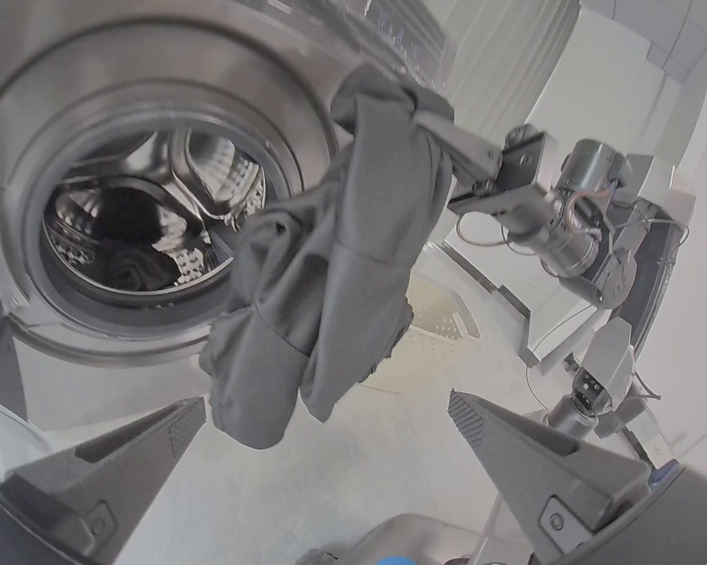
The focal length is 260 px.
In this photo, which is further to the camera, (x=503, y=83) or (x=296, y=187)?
(x=503, y=83)

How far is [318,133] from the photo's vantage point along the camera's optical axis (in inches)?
10.09

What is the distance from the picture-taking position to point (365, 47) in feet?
0.649

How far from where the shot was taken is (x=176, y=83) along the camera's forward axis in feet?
0.453

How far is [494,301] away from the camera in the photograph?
2.244m

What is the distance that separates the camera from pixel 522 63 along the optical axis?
1124 millimetres

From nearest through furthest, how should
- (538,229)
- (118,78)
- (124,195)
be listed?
1. (118,78)
2. (538,229)
3. (124,195)

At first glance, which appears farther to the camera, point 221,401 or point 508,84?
point 508,84

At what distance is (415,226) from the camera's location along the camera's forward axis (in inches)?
6.41

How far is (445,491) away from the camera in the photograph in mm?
666

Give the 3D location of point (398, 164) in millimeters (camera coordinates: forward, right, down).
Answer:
(150, 29, -72)

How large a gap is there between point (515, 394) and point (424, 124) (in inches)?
64.38

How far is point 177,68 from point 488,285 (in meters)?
2.659

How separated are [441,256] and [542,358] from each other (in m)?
1.218

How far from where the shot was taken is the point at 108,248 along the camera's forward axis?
14.58 inches

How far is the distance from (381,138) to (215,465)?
25.67 inches

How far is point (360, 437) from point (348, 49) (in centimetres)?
83.4

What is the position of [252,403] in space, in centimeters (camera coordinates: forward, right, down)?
(20.9, -8.7, 11.0)

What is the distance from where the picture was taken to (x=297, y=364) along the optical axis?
19.7cm

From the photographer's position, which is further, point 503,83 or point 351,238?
point 503,83

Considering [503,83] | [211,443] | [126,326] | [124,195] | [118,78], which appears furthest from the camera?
[503,83]

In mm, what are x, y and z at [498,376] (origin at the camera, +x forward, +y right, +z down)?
(1348, 825, 535)

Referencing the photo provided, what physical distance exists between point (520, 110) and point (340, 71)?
2.171 metres
